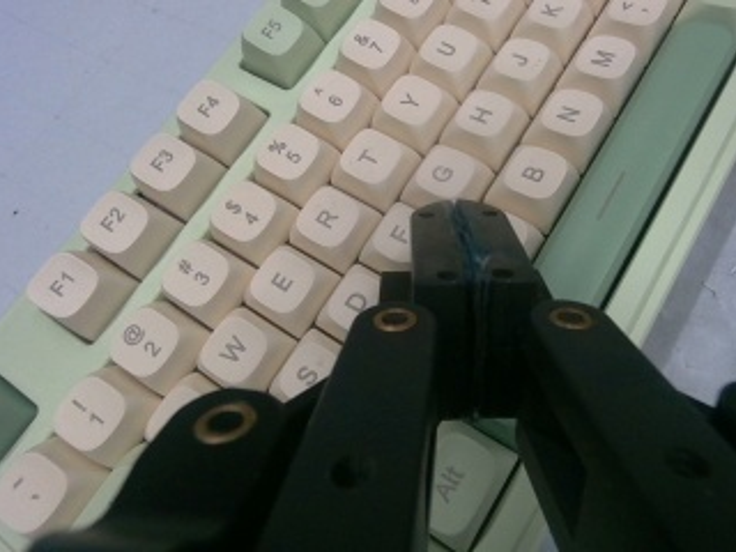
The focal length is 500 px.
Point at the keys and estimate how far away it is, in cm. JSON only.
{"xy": [288, 162], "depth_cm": 12.5}
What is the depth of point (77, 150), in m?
0.189
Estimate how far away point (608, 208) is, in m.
0.113
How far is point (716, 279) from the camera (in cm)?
13.1
